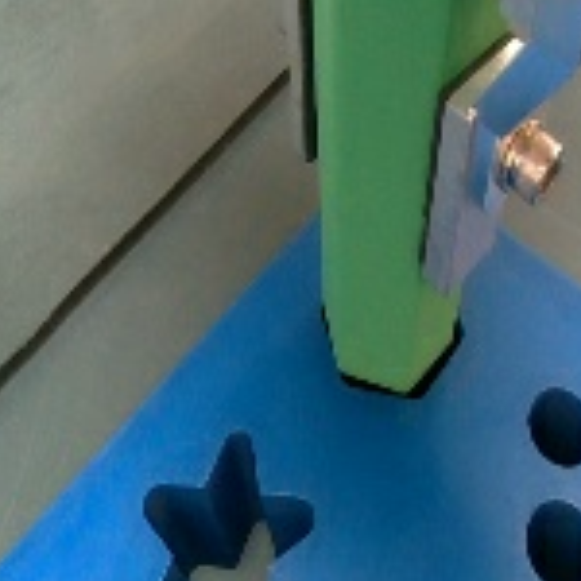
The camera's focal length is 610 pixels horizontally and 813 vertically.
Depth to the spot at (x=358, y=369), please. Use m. around 0.168 meters
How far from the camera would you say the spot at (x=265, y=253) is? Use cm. around 26.7 centimeters
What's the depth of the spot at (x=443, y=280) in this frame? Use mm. around 140 millimeters
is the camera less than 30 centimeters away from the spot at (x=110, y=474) yes
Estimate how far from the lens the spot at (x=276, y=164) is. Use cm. around 29.1 centimeters
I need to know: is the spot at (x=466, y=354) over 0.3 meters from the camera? no
